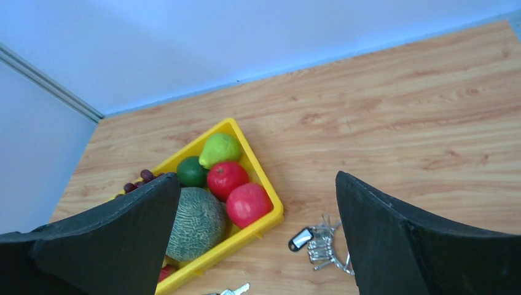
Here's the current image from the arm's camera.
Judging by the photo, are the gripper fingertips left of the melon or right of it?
right
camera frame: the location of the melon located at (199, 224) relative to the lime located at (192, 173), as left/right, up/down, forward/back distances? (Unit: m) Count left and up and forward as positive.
(-0.040, -0.065, -0.115)
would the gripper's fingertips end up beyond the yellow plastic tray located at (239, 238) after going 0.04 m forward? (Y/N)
N.
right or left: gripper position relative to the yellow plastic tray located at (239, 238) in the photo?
right
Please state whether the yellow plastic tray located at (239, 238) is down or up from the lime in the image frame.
down
